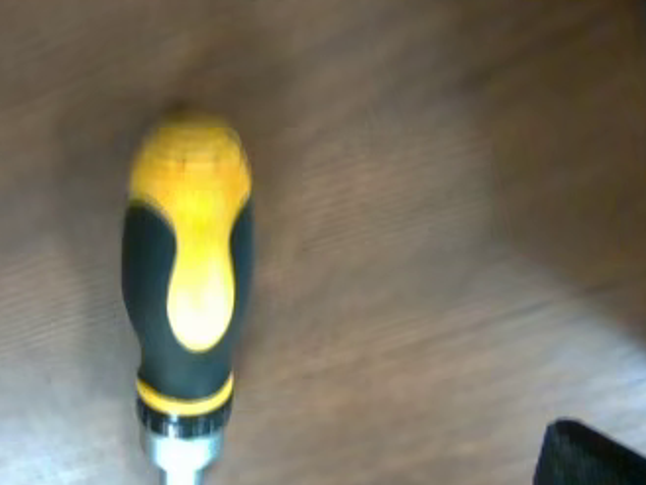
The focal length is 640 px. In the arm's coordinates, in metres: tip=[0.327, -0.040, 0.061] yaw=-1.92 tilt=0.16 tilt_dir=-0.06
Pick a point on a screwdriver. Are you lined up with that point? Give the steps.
Screwdriver: pixel (189, 211)
Where the gripper would land: (248, 313)
Error right in the image ≈ -0.012 m
Error up in the image ≈ 0.025 m
Image right, in the arm's axes = (cos(yaw), sin(yaw)) = (cos(-1.92), sin(-1.92)) = (-0.342, -0.940)
Image up, in the arm's axes = (-sin(yaw), cos(yaw)) = (0.940, -0.342)
Move = error right · image right + error up · image up = -0.012 · (-0.342, -0.940) + 0.025 · (0.940, -0.342) = (0.028, 0.003) m
Target = tip + move = (0.327, -0.040) + (0.028, 0.003) = (0.355, -0.037) m
Distance to move = √(0.028² + 0.003²) = 0.028 m
Lined up (within 0.02 m)? 0.028 ≥ 0.02, so no
